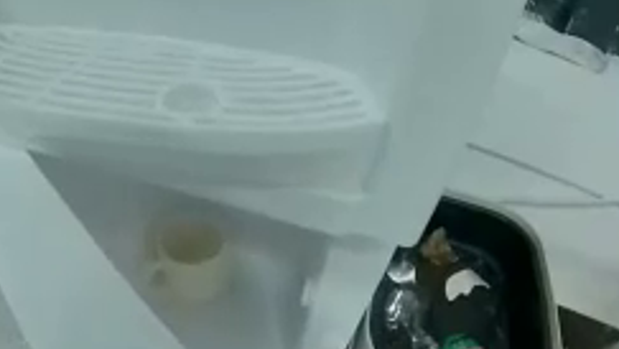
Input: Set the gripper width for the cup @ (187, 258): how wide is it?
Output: approximately 9 centimeters
